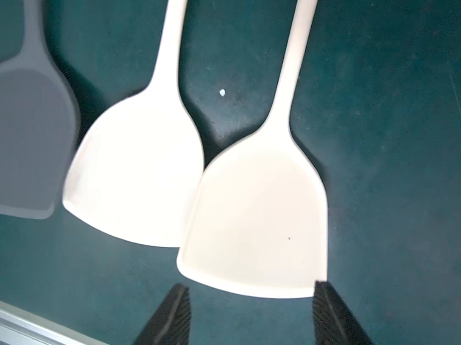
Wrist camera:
Approach-axis distance from fingertips to the spatula at [255, 238], please.
(A) 8 centimeters (B) 34 centimeters (C) 17 centimeters (D) 4 centimeters
(A)
